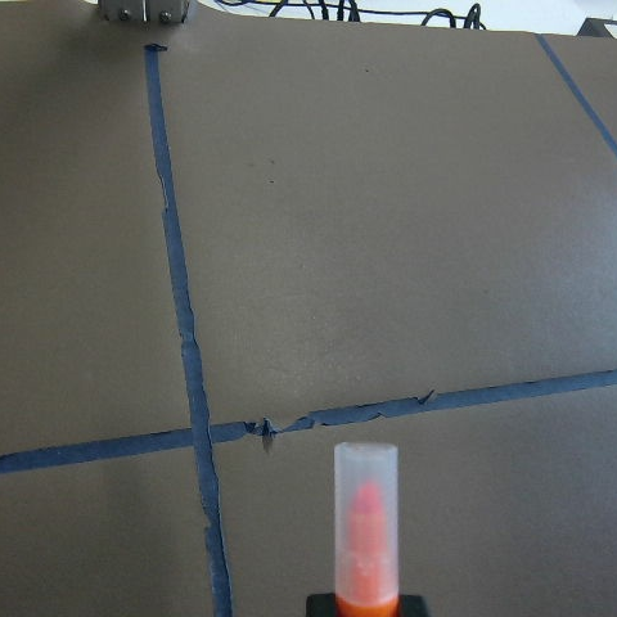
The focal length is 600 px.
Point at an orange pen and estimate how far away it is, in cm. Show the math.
Location: (366, 572)
Edges: (336, 530), (397, 529)
Apparent span = √((397 − 336)² + (530 − 529)²) = 61 px
Real span ≈ 1.5 cm
Distance = focal length × real span / apparent span = 600 × 1.5 / 61 = 14.8 cm
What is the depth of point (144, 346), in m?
0.337
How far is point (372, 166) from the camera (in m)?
0.463
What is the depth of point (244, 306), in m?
0.365
